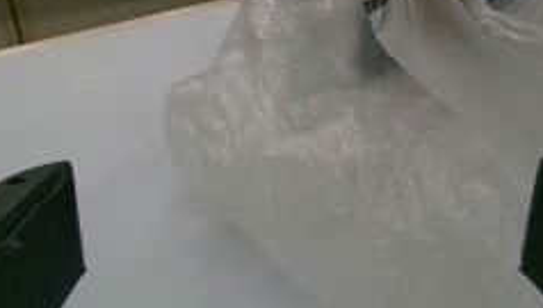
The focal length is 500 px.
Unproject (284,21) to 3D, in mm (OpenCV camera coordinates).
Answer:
(5, -59, 222)

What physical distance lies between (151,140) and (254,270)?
0.121 m

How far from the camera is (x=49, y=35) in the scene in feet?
4.895

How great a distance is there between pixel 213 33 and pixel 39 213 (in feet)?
1.262

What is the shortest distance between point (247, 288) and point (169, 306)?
33mm

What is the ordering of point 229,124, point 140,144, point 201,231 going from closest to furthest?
point 229,124
point 201,231
point 140,144

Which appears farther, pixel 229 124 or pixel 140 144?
pixel 140 144

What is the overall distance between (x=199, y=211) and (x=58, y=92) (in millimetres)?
169

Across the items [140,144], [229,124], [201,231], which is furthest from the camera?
[140,144]

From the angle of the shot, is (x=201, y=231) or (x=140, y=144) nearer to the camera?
(x=201, y=231)

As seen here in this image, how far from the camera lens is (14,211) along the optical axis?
0.075 meters

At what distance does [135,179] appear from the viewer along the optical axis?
27.1 centimetres

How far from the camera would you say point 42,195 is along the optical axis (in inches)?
3.26

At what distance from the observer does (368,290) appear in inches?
7.86

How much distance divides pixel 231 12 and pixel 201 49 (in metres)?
0.091

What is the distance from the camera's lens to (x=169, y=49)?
416mm

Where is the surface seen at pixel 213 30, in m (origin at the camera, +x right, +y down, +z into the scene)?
(-0.053, -0.112, 0.448)

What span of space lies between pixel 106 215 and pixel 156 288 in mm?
56

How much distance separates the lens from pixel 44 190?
0.084 m

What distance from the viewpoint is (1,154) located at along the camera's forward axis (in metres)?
0.288

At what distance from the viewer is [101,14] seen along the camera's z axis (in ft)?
5.227

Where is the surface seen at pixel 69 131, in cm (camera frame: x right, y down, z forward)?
(-12.8, -1.4, 30.9)

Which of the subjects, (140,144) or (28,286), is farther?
(140,144)
